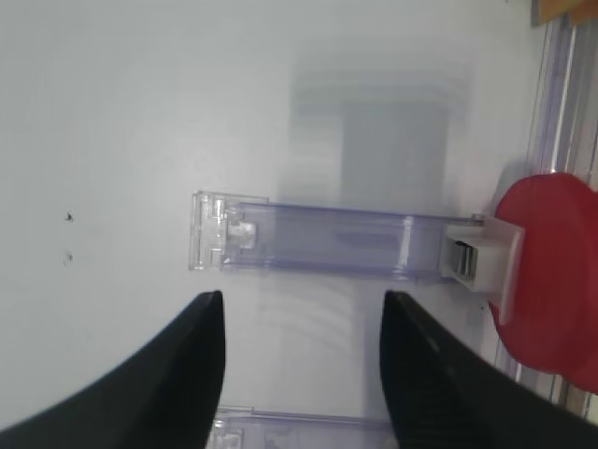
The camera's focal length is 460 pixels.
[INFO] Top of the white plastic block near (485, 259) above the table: 48 mm
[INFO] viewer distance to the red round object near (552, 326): 168 mm
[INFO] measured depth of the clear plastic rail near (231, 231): 232 mm
